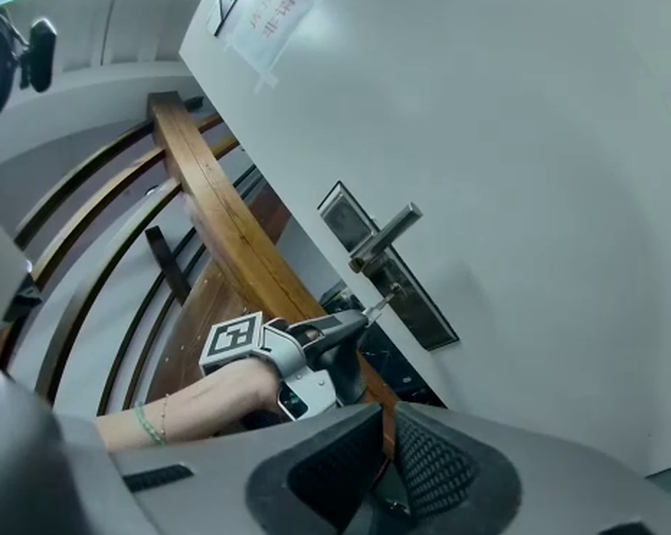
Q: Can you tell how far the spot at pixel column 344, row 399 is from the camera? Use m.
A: 0.221 meters
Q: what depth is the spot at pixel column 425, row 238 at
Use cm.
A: 30.3 centimeters
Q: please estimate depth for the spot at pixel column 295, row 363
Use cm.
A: 20.2 centimeters
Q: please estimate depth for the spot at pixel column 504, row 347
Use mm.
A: 269 millimeters
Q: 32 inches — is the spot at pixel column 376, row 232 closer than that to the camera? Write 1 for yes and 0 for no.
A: 1
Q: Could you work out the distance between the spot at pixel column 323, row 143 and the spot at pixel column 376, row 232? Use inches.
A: 6.9 inches
